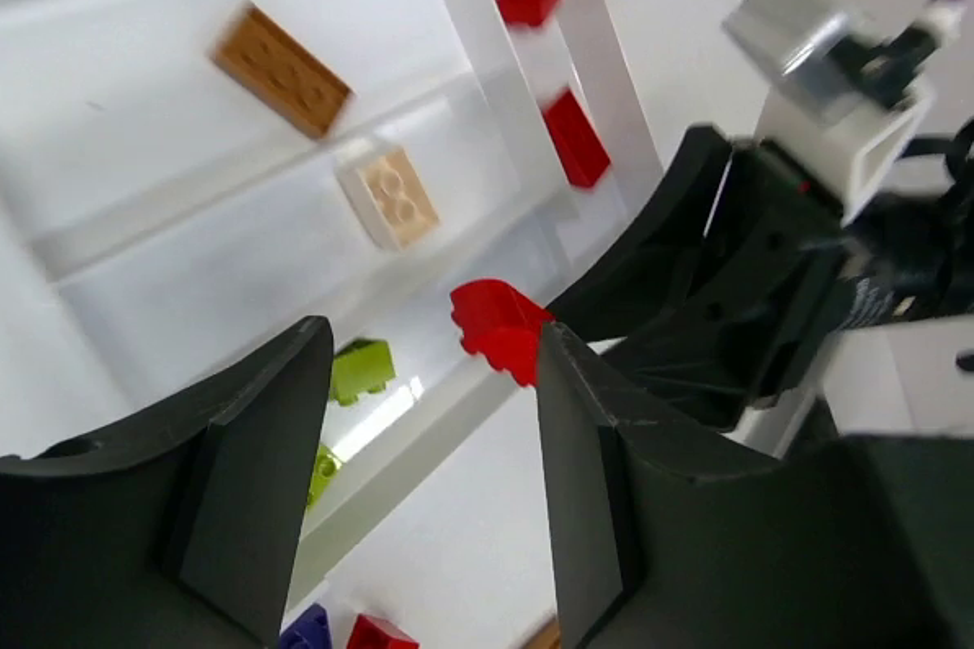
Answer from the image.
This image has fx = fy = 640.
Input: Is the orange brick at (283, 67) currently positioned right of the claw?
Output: nope
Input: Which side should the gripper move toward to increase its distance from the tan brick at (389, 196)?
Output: right
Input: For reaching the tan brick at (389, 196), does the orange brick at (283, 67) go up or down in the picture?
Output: down
